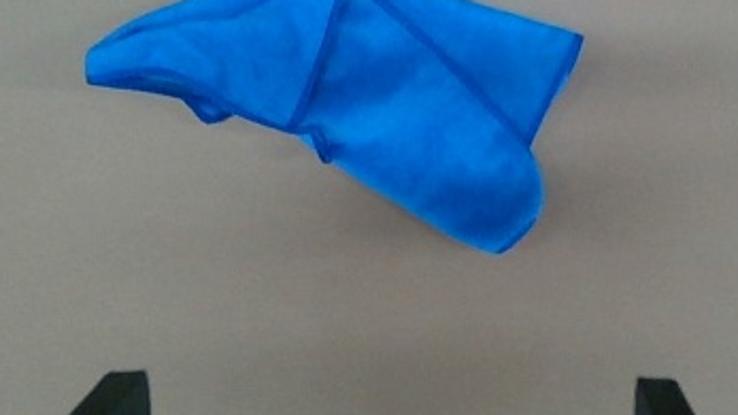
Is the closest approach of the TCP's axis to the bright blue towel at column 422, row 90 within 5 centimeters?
yes
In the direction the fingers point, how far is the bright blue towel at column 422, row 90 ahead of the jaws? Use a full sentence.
In the gripper's forward direction, the gap from the tips to the bright blue towel at column 422, row 90 measures 0.348 meters.
